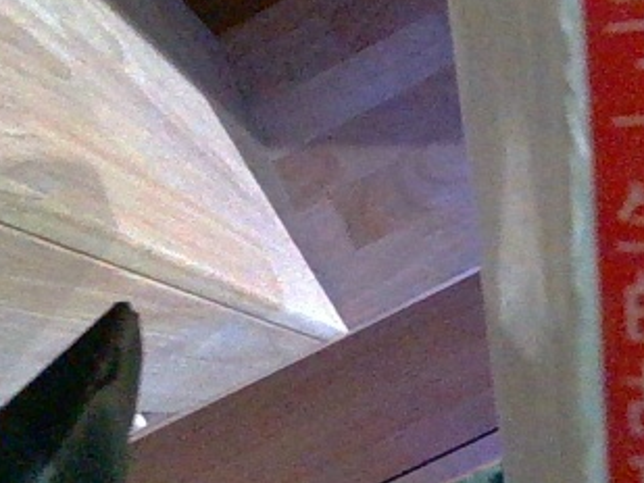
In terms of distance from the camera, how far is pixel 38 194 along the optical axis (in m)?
0.22

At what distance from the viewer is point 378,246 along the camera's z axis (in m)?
0.56

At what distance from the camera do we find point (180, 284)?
318 millimetres

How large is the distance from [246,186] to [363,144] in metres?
0.12

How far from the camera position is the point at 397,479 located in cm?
63.2

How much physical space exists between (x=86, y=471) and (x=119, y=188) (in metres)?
0.20

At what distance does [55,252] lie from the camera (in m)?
0.26

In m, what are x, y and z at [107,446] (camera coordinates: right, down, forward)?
(-0.023, 0.022, 0.089)

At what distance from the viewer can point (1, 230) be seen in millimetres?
229

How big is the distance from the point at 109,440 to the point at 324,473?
575 mm

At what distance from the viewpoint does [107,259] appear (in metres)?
0.27

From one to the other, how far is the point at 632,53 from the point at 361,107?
0.55m

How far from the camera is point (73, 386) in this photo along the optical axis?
0.08 meters

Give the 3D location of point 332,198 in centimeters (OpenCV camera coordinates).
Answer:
(0.7, -3.0, 58.2)

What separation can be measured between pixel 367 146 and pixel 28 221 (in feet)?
1.25

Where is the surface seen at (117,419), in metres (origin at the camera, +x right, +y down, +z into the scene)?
(-0.022, 0.019, 0.092)

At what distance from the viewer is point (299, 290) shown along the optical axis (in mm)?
497

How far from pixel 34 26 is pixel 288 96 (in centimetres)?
35.7
